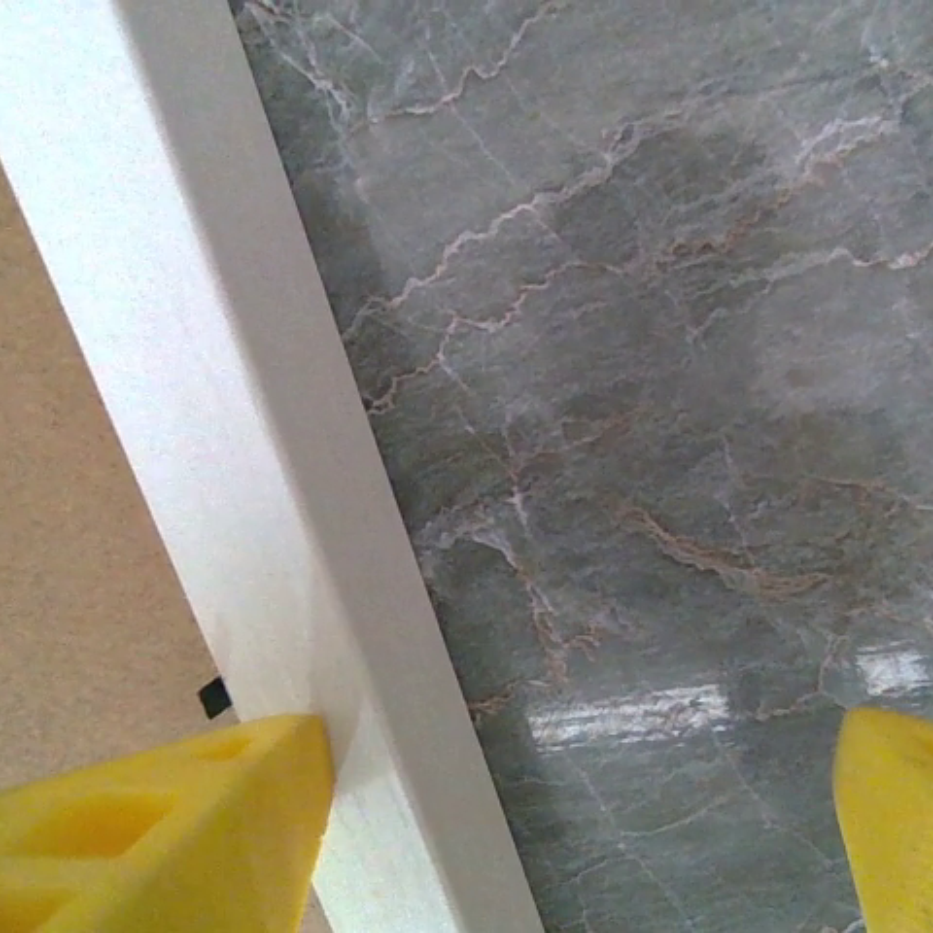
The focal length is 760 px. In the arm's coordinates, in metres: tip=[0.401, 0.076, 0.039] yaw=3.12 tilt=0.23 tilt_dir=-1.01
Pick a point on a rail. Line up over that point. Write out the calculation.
Rail: at (241, 448)
Where the gripper would land: (600, 655)
Offset right in the picture ~ -0.035 m
Offset up in the picture ~ 0.038 m
Picture right, in the arm's axes = (cos(yaw), sin(yaw)) = (cos(3.12), sin(3.12)) = (-1.000, 0.022)
Picture up, in the arm's axes = (-sin(yaw), cos(yaw)) = (-0.022, -1.000)
Move = offset right * picture right + offset up * picture up = -0.035 * (-1.000, 0.022) + 0.038 * (-0.022, -1.000) = (0.034, -0.039) m
New position = tip + move = (0.401, 0.076) + (0.034, -0.039) = (0.435, 0.037) m
Distance to move = sqrt(0.034**2 + (-0.039)**2) = 0.052 m
Already lined up (within 0.02 m)? 0.052 >= 0.02, so no
